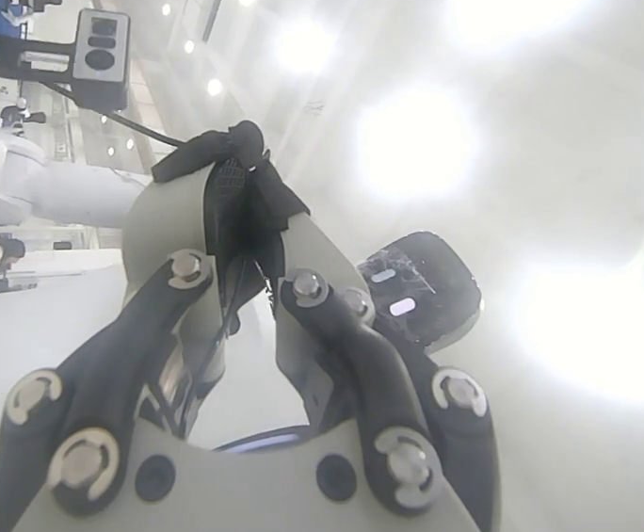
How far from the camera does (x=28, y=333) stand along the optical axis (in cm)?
35.9

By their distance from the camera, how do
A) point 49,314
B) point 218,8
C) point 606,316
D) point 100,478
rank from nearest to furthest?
point 100,478, point 49,314, point 606,316, point 218,8

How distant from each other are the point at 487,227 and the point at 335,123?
1687 millimetres

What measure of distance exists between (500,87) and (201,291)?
127.45 inches

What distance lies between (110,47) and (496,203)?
317.5cm

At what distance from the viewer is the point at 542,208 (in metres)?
2.874

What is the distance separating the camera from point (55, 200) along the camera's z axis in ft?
1.498

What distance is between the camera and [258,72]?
15.683ft

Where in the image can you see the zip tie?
[229, 316]

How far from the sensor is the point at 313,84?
3.991 metres

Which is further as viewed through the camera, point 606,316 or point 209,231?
point 606,316

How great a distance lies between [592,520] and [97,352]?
3.481m

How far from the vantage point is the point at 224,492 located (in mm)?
71

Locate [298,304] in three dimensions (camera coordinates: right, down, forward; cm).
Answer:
(-0.6, 0.8, 10.0)

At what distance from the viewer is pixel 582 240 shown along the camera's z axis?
8.853 ft

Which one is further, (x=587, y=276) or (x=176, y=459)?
(x=587, y=276)

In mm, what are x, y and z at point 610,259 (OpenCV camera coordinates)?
(1509, -87, 2569)

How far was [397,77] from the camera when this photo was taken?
3357mm
